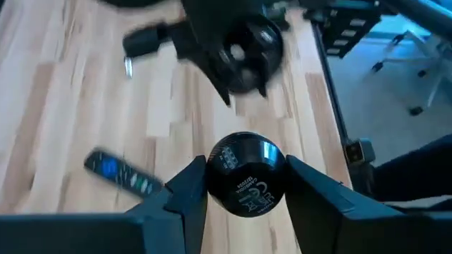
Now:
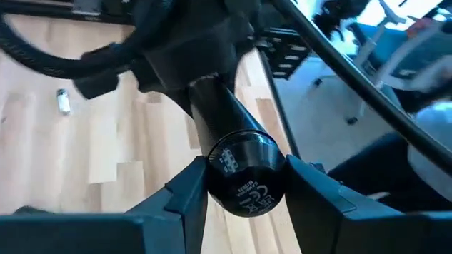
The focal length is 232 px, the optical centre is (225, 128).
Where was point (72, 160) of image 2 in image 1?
[134, 117]
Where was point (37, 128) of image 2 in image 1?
[108, 88]
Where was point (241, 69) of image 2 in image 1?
[291, 40]
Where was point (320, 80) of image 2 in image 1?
[380, 64]
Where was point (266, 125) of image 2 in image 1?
[314, 102]
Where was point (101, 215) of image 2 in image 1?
on the gripper
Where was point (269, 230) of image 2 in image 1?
hidden
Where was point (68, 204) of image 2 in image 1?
[129, 153]
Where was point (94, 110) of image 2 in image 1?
[153, 76]
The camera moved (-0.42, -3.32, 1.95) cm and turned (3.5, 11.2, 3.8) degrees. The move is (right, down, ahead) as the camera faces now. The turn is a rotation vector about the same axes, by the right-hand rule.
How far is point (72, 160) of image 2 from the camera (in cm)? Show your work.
In image 1: (134, 117)
Lens distortion: small
Corrected for the turn = (134, 117) rotated by (-3.5, -11.2, -3.8) degrees = (76, 139)
Shift in y = 139 − 160 = -21 px
Pixels from centre = 139 − 128 = 11 px
Depth = (focal length × move down − pixels from centre × move ahead) / shift = (232 × (-3.32) − 11 × 1.95) / (-21) = (-770.24 − 21.45) / (-21) = -791.69 / (-21) = 37.7 cm
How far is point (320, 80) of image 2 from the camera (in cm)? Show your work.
In image 1: (380, 64)
Lens distortion: small
Corrected for the turn = (380, 64) rotated by (-3.5, -11.2, -3.8) degrees = (316, 77)
Shift in x = 316 − 320 = -4 px, too small to triangulate
Estimated depth ≈ 179.6 cm
